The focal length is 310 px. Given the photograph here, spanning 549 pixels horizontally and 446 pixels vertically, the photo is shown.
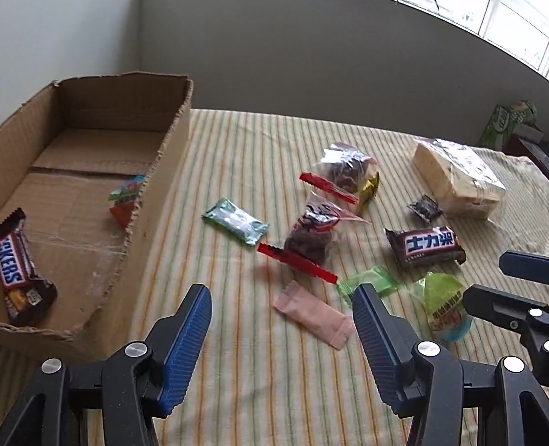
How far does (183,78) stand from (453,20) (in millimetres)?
1719

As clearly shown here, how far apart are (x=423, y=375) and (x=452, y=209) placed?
0.818 feet

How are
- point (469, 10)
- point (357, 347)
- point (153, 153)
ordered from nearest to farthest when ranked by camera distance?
point (357, 347)
point (153, 153)
point (469, 10)

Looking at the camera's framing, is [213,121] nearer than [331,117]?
Yes

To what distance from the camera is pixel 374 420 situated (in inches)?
5.41

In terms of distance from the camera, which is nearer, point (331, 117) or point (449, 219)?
point (449, 219)

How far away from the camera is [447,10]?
1.152 meters

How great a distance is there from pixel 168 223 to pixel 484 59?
38.40 inches

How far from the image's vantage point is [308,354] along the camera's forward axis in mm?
164

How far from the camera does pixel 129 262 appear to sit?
133mm

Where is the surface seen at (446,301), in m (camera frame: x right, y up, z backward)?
(0.115, -0.054, -0.177)

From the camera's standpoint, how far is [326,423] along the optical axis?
0.443 ft

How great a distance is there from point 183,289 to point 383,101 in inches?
31.23

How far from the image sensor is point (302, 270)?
19.8 centimetres

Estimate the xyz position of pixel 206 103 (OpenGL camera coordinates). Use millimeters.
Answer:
(-180, 312, -747)

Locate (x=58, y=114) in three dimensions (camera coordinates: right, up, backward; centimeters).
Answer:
(-23.7, 11.4, -25.6)

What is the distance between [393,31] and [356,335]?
75.9 cm

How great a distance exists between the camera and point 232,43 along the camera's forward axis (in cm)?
63.6

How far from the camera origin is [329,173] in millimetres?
265

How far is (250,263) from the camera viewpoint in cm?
20.6

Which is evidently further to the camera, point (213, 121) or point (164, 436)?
point (213, 121)

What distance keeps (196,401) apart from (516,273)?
219mm

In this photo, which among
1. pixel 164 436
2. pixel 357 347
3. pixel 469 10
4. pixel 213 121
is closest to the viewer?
pixel 164 436
